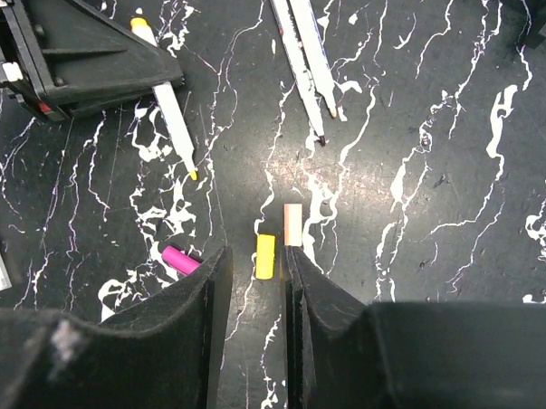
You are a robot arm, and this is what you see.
| farther of the pink cap located at x=179, y=260 and the point at x=198, y=358 | The pink cap located at x=179, y=260 |
| camera-to-peach cap located at x=292, y=223 distance | 0.251 metres |
| farther from lens, the point at x=29, y=346 or the point at x=150, y=180 | The point at x=150, y=180 |
| the yellow pen cap located at x=266, y=256 z distance from camera | 0.250 metres |
| the peach cap located at x=292, y=223 distance from the pink cap located at x=179, y=260 | 0.084 metres |
| depth reading for the point at x=132, y=158 | 0.263 metres |
